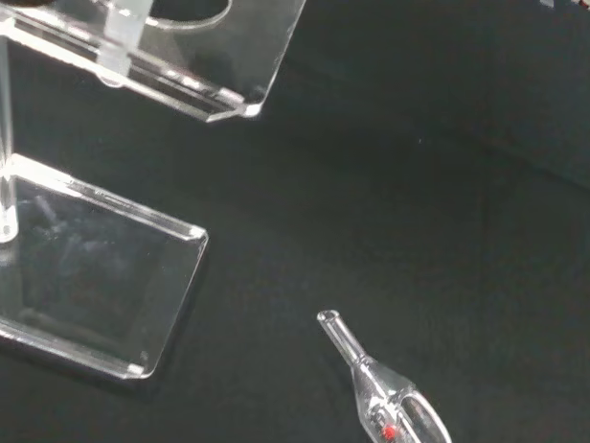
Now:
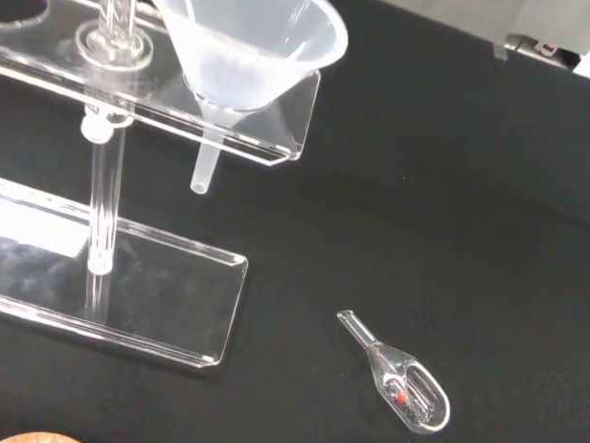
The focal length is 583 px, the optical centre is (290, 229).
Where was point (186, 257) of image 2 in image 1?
[125, 224]
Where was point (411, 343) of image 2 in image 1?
[409, 356]
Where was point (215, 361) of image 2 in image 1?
[146, 372]
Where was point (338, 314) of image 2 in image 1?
[319, 316]
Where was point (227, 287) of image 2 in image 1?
[176, 268]
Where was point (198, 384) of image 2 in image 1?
[119, 404]
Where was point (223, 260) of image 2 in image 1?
[175, 232]
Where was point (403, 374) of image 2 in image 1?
[396, 403]
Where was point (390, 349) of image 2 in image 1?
[382, 369]
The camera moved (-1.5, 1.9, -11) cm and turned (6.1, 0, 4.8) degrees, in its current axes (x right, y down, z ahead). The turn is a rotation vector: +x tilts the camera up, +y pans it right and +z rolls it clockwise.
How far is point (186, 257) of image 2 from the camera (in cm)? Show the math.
Same point in image 1: (125, 224)
Lens distortion: small
With the camera's turn undone = (125, 224) rotated by (-6.1, 0, -4.8) degrees = (127, 300)
Shift in x = 127 - 186 = -59 px
Pixels from centre = 127 - 290 = -163 px
Depth = (focal length * move right - pixels from centre * move ahead) / shift = (583 * (-1.5) - (-163) * (-11)) / (-59) = (-874.5 - 1793) / (-59) = -2667.5 / (-59) = 45.2 cm
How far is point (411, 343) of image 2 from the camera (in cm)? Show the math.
Same point in image 1: (409, 356)
Lens distortion: small
With the camera's turn undone = (409, 356) rotated by (-6.1, 0, -4.8) degrees = (426, 412)
Shift in y = 412 - 343 = 69 px
Pixels from centre = 412 - 229 = 183 px
Depth = (focal length * move down - pixels from centre * move ahead) / shift = (583 * 1.9 - 183 * (-11)) / 69 = (1107.7 - (-2013)) / 69 = 3120.7 / 69 = 45.2 cm
